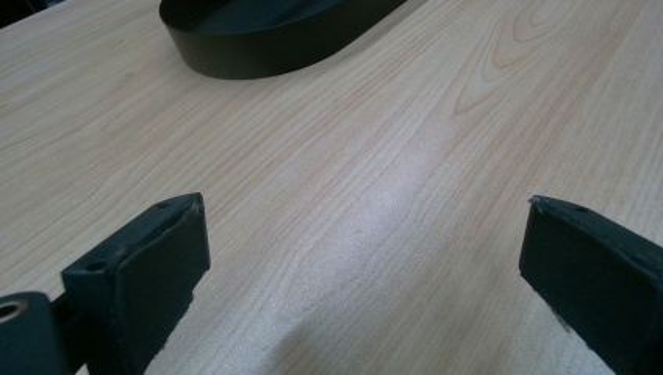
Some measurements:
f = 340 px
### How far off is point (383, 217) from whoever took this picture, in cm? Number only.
14.3

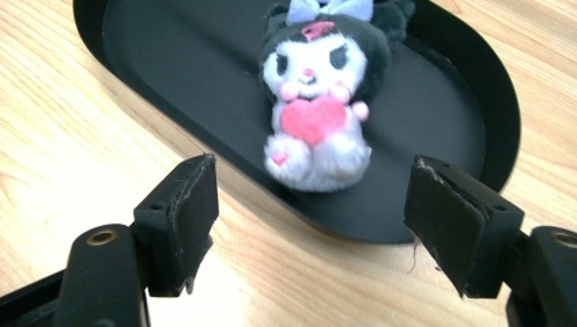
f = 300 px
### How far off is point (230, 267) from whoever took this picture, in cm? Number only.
17.2

